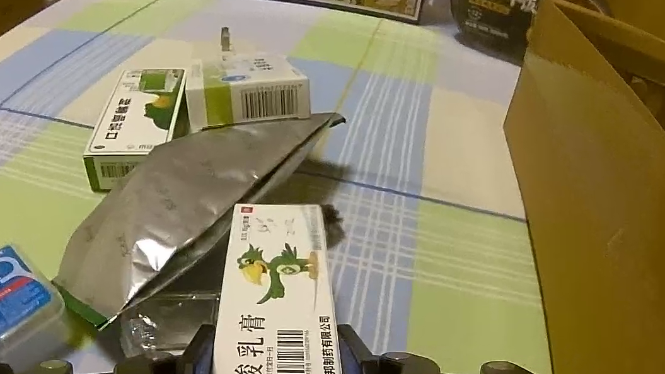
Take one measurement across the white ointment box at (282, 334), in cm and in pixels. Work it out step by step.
Actual size ≈ 3.5 cm
Edge pixels: (215, 334), (337, 334)
Apparent size = 337 - 215 = 122 px
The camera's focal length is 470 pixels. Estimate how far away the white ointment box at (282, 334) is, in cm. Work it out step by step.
Distance from the camera = focal length · actual size / apparent size = 470 · 3.5 / 122 = 13.5 cm
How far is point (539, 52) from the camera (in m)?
0.295
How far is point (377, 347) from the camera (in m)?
0.219
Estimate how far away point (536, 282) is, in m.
0.254
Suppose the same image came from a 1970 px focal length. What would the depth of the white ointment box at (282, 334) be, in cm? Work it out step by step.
Distance from the camera = focal length · actual size / apparent size = 1970 · 3.5 / 122 = 56.5 cm
